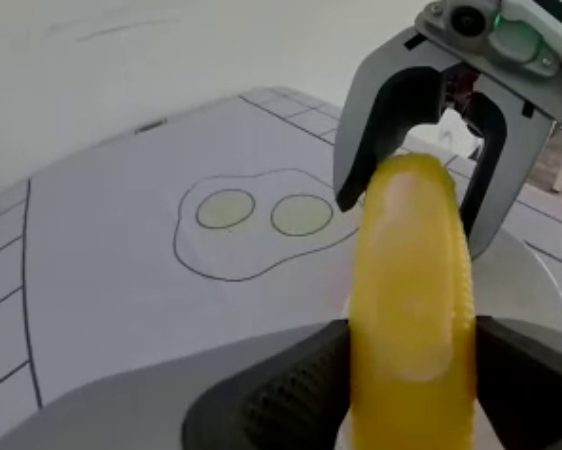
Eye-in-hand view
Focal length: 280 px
I want to know how far the surface at (175, 305) is from the camera. No need to be exact. -> Approximately 19 centimeters.
What depth would a depth sensor at the camera report for the cob seen at (407, 350)? No need to be exact. -> Approximately 10 centimeters.
Can you measure the surface at (479, 87) to the cob seen at (407, 350)? No need to be exact. -> Approximately 13 centimeters.
How far off is the plate seen at (534, 297) from the surface at (175, 305)? No need to be exact. -> Approximately 22 centimeters.
the depth at the plate seen at (534, 297)? No need to be exact. -> Approximately 12 centimeters.
From the surface at (341, 343), how far is the surface at (222, 165)? No need to be exact. -> Approximately 23 centimeters.
Judging from the image, how far is the surface at (540, 121) from the surface at (201, 312)? No need to be exact. -> Approximately 22 centimeters.
